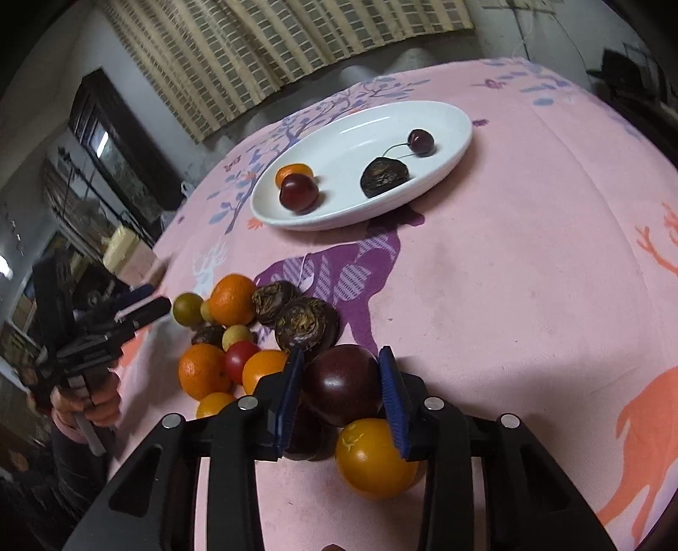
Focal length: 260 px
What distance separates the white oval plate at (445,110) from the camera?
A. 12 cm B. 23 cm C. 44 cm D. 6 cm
B
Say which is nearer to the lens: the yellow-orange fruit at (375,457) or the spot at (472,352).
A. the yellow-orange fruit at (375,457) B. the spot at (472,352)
A
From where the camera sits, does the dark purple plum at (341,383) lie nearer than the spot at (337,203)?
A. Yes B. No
A
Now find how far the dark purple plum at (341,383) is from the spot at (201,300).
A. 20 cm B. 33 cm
A
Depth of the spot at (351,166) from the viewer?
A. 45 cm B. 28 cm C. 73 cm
B
